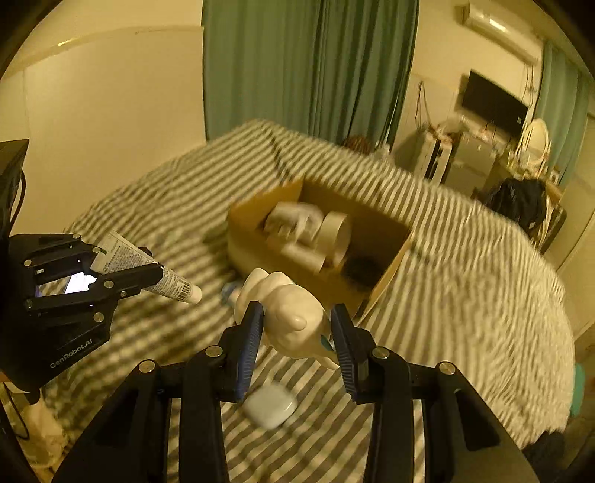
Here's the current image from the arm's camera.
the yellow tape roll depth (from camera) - not visible
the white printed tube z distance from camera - 13 cm
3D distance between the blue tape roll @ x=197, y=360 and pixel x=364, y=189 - no blue tape roll in view
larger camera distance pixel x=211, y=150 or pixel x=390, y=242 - pixel x=211, y=150
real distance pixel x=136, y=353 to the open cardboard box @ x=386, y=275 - 31 cm
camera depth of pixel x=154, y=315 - 23 cm
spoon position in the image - spoon not visible
